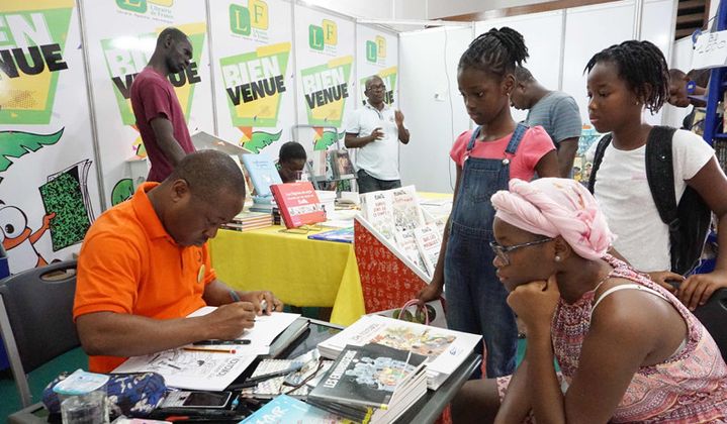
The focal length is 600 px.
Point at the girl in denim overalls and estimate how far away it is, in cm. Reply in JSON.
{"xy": [477, 188], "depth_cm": 196.7}
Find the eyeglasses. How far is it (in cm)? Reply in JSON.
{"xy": [507, 249], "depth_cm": 144.6}
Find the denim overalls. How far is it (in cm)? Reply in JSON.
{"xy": [476, 259], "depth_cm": 193.9}
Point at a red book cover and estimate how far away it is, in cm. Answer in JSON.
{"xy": [298, 204], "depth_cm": 305.9}
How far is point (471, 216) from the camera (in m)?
1.948
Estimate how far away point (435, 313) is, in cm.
225.3
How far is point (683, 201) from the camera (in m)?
1.885
